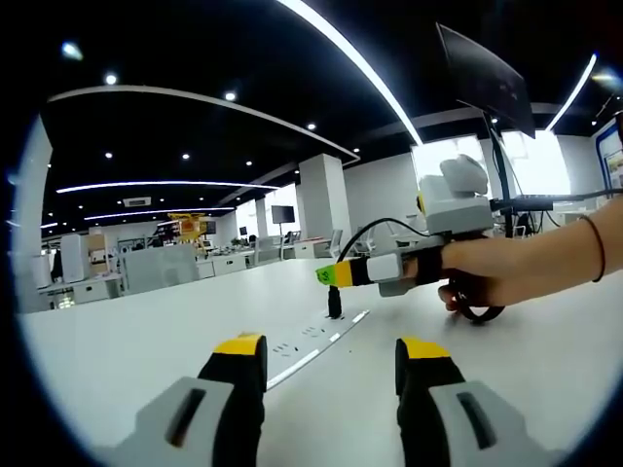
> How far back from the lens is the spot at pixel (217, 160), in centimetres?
Around 383.0 cm.
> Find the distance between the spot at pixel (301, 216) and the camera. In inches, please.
Roughly 229.3 in.
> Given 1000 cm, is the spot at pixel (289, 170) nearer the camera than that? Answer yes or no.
Yes.
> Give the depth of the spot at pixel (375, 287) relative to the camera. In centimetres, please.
I'd estimate 35.8 cm.
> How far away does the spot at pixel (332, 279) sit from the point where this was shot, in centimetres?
The spot at pixel (332, 279) sits about 21.3 cm away.
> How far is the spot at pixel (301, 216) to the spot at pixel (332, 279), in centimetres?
Around 570.4 cm, point to point.
